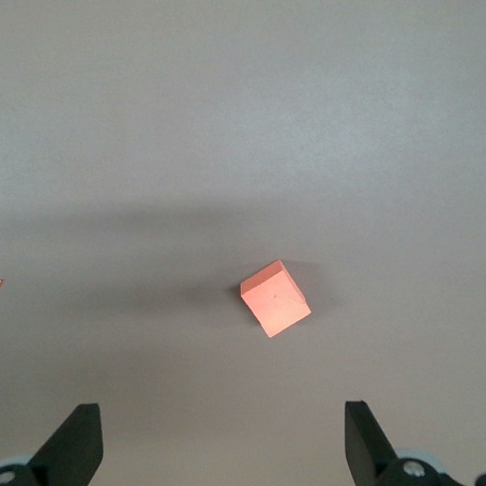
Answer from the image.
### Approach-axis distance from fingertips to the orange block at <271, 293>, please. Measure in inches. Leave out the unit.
12.6

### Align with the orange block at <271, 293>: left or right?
right

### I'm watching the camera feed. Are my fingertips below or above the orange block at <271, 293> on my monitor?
below

